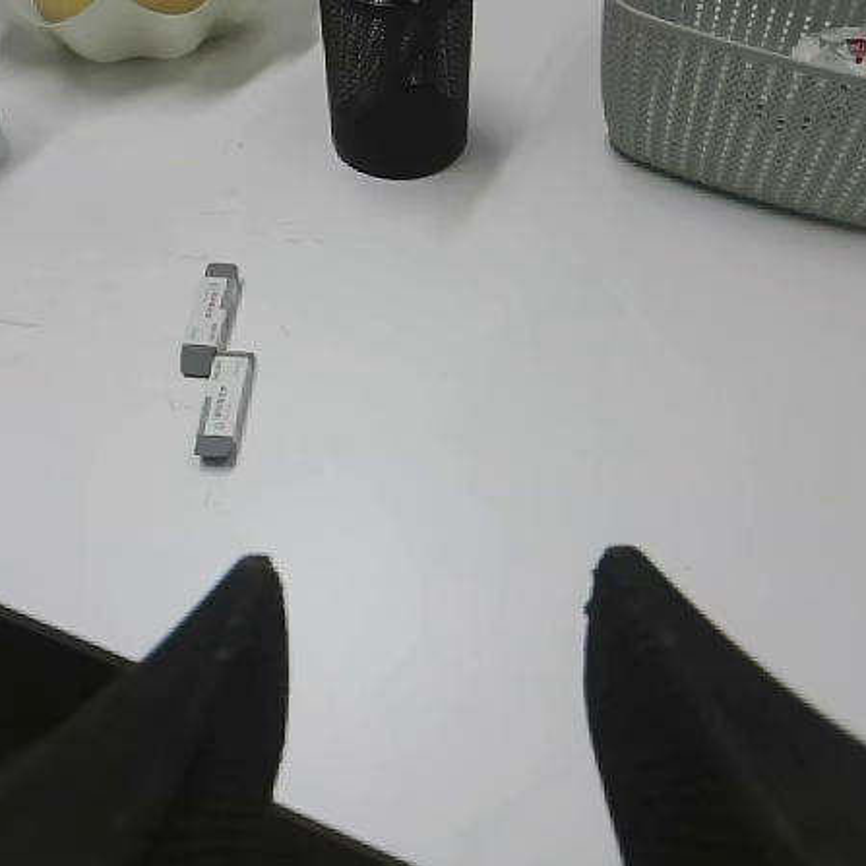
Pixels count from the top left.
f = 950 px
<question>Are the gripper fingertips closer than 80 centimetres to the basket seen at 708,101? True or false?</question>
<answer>true</answer>
